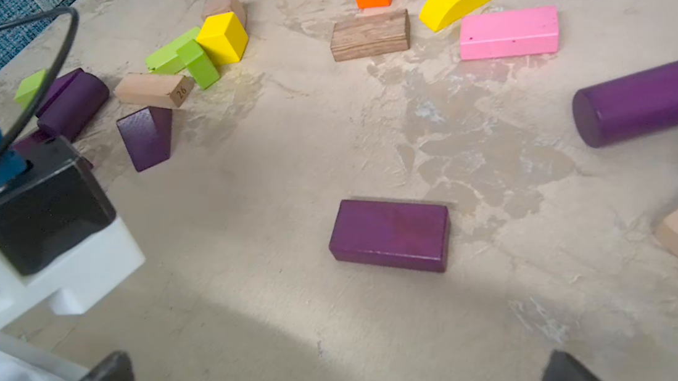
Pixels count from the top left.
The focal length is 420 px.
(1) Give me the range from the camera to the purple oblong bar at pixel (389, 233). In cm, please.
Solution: Close to 21.4 centimeters.
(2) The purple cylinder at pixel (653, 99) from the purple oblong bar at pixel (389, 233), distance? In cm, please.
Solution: Straight line: 14.1 centimeters.
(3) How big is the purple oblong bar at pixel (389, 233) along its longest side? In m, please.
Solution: Roughly 0.060 meters at its longest.
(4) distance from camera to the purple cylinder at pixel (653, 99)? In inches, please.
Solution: I'd say 7.9 inches.
